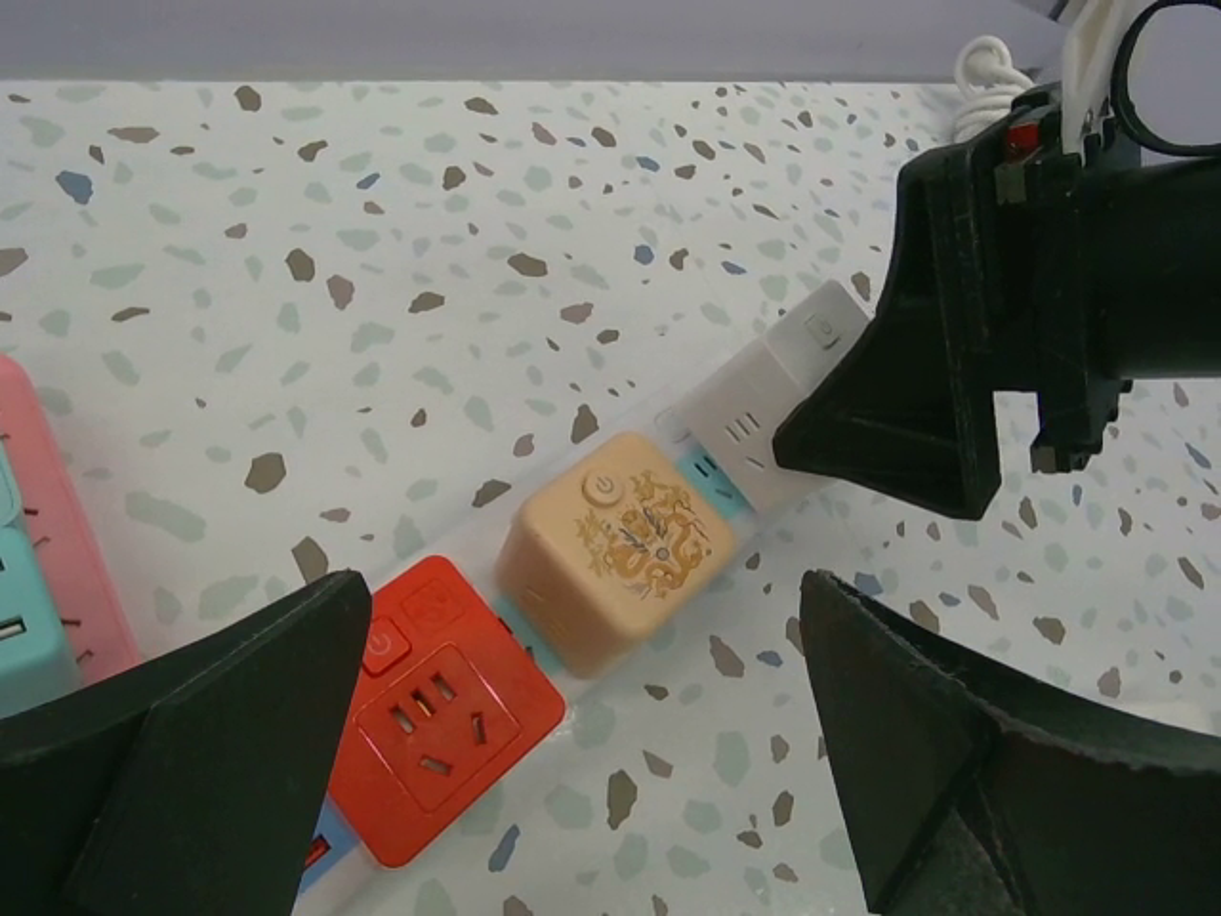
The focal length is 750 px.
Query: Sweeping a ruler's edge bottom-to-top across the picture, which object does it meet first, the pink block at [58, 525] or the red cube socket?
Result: The red cube socket
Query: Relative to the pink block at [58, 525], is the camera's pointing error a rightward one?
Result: Yes
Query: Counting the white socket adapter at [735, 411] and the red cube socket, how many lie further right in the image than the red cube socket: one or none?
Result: One
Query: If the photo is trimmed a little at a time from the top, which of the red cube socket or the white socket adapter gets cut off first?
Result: The white socket adapter
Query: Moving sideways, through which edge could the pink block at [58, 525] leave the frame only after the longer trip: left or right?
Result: Right
